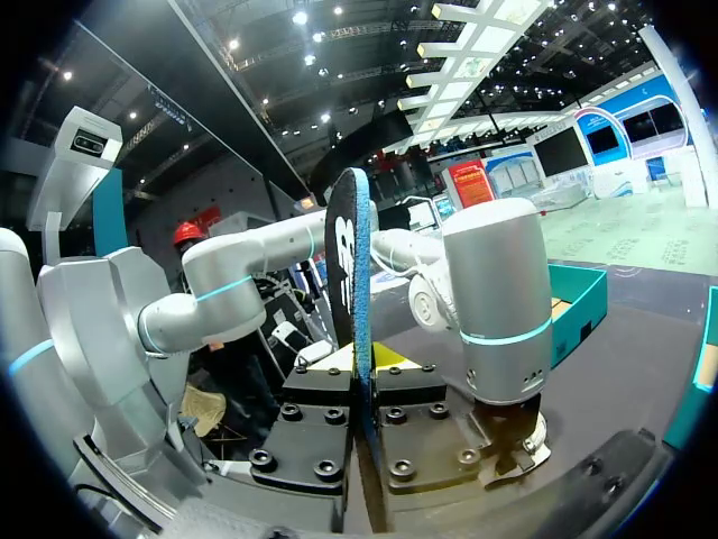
Tell me which of the point at (x=438, y=133) and the point at (x=422, y=100) is more distant from the lens. Answer in a sentence. Comparing how far the point at (x=438, y=133) and the point at (x=422, y=100) are from the camera, the farther is the point at (x=438, y=133).
Tell me which of the point at (x=162, y=229) and the point at (x=463, y=124) is more distant from the lens. Answer in a sentence. Comparing how far the point at (x=162, y=229) and the point at (x=463, y=124) are from the camera, the farther is the point at (x=463, y=124).
Tell me which of the point at (x=185, y=158) and the point at (x=462, y=224) is more distant from the lens. Answer in a sentence. Comparing how far the point at (x=185, y=158) and the point at (x=462, y=224) are from the camera, the farther is the point at (x=185, y=158).
